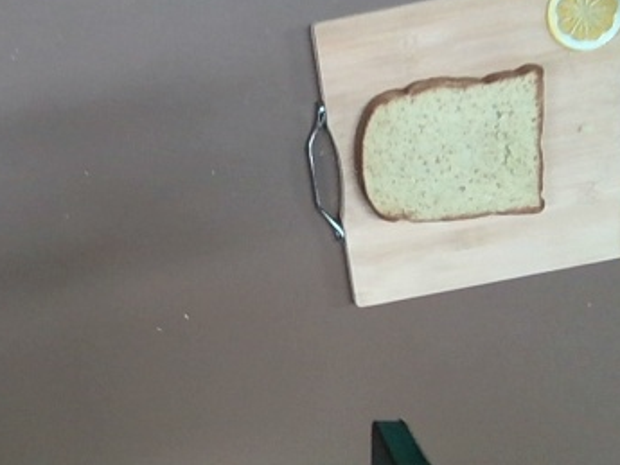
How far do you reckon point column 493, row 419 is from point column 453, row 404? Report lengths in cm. 4.1 cm
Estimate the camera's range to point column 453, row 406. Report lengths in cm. 65.7 cm
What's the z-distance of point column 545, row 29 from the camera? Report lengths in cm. 54.6 cm
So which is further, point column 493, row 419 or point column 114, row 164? point column 493, row 419
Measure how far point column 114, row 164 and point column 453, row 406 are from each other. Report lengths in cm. 37.0 cm
